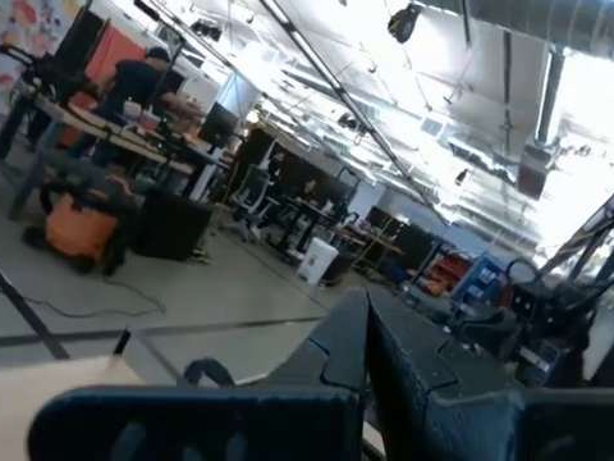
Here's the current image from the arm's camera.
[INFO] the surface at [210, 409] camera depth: 0.03 metres.
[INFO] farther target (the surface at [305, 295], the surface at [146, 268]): The surface at [305, 295].
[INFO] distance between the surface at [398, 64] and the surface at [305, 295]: 3.02 metres.
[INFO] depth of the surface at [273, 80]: 5.69 metres.
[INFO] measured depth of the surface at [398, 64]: 4.82 metres.
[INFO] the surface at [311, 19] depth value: 4.73 metres.
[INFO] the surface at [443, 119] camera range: 5.39 metres.
